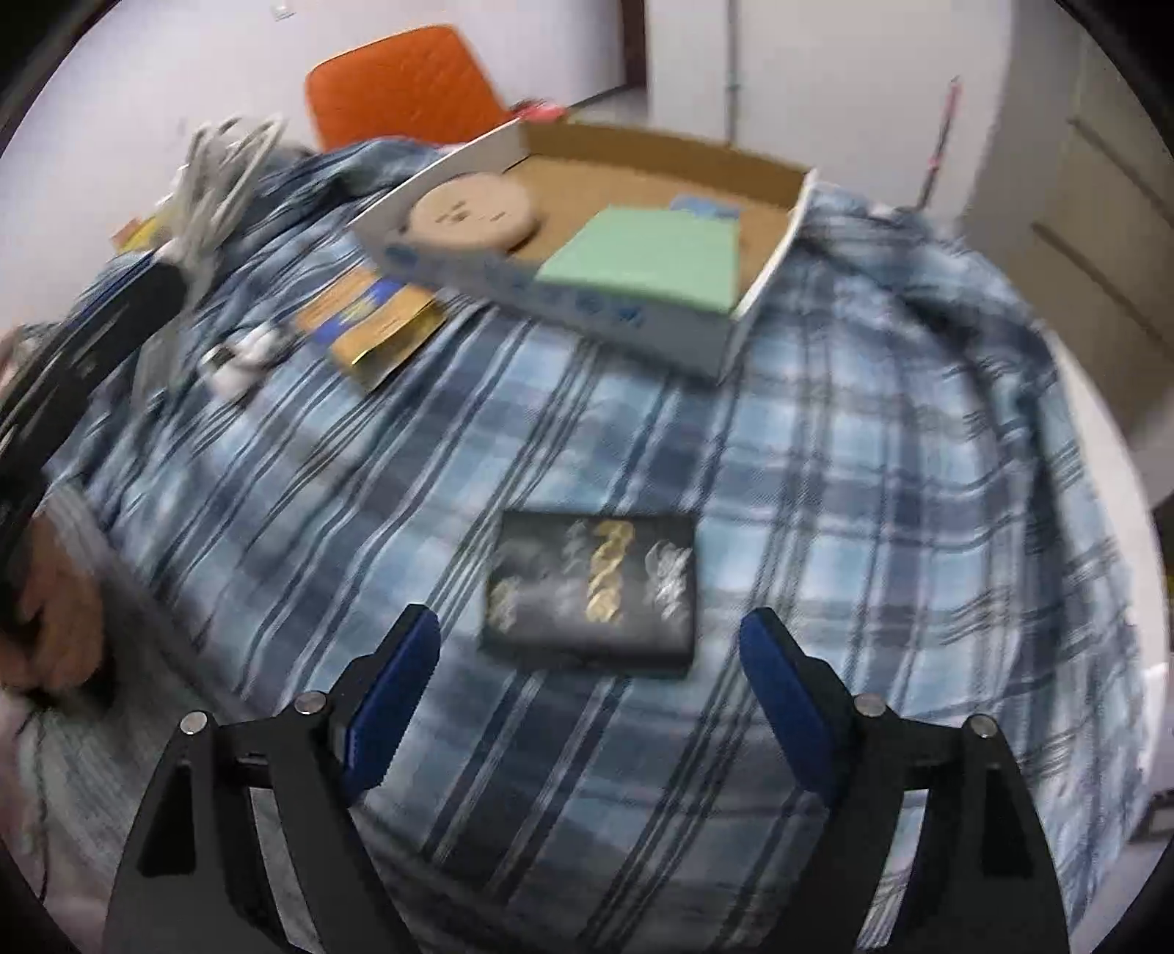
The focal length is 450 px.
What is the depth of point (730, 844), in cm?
10.3
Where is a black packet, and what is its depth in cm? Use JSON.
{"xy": [594, 588], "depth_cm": 12.8}
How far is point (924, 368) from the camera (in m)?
0.185
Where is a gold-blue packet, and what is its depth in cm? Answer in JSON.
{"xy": [365, 322], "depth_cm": 19.6}
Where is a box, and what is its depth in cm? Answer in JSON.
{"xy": [703, 345], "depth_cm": 16.8}
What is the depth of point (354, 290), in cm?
21.3
